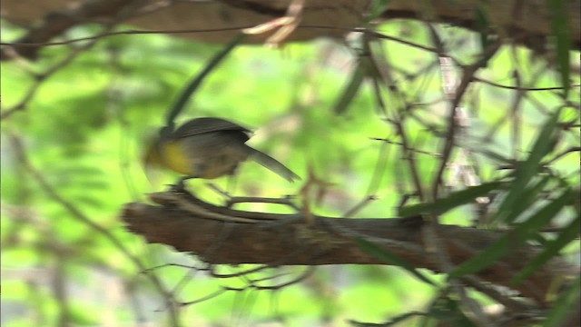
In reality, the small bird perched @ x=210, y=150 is 4.6 centimetres wide.
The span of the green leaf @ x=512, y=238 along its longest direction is 9.8 centimetres.
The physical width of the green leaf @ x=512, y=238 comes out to 1.2 centimetres.
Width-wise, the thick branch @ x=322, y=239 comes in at 3.4 centimetres.
